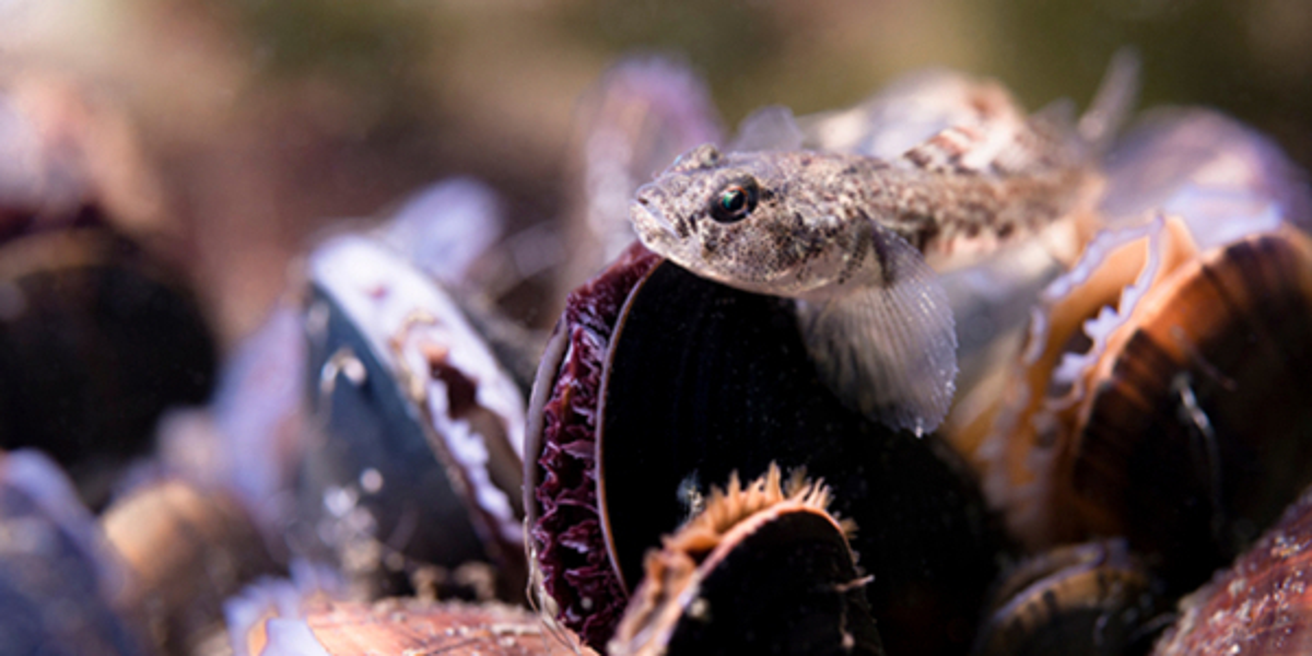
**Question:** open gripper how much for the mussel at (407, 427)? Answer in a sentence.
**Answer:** I'd estimate 2.9 centimeters.

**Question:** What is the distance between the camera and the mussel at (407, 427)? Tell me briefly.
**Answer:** Somewhere near 10.9 centimeters.

